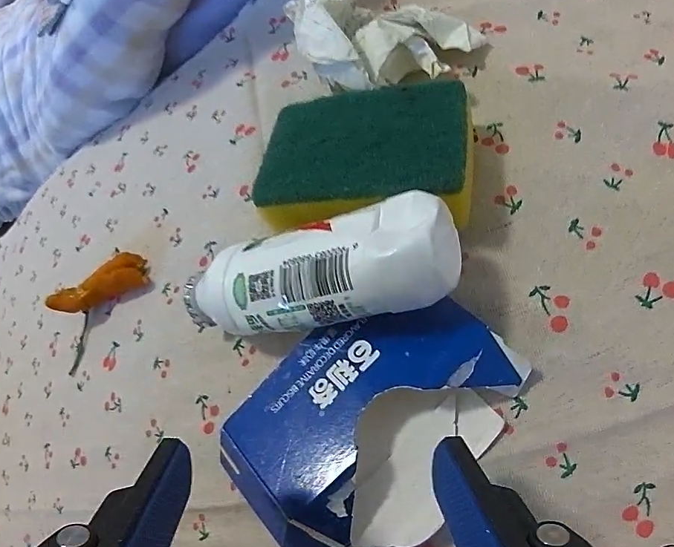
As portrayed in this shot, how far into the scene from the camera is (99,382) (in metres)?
0.238

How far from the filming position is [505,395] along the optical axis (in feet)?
0.477

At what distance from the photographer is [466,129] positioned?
16.0cm

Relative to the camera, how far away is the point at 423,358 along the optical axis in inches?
5.69

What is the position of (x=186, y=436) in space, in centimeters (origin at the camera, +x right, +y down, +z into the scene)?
(-7.0, 7.5, 19.5)

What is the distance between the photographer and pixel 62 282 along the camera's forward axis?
29.9cm

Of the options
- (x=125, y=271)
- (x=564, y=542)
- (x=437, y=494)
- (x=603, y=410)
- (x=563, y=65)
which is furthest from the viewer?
(x=125, y=271)

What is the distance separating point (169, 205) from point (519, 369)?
0.216 m

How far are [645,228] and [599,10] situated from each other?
0.133 metres

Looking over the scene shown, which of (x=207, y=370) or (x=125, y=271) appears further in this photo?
(x=125, y=271)

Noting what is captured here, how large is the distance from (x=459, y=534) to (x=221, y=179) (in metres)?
0.215

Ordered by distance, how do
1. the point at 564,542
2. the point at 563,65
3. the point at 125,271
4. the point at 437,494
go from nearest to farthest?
the point at 564,542 < the point at 437,494 < the point at 563,65 < the point at 125,271

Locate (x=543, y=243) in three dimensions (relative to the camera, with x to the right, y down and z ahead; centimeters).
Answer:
(7.8, -1.3, 16.0)

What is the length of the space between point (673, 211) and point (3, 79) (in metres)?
0.607

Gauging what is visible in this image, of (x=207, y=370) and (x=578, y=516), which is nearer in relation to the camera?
(x=578, y=516)

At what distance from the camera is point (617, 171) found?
0.513 ft

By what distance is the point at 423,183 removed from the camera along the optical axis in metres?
0.155

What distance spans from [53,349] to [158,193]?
0.134 metres

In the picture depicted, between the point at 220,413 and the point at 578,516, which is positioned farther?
the point at 220,413

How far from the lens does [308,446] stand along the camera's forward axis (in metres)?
0.141

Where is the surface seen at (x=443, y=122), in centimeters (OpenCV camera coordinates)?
(4.0, -5.8, 16.3)

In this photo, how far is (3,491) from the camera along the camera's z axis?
0.839 feet

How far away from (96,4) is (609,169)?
12.03 inches
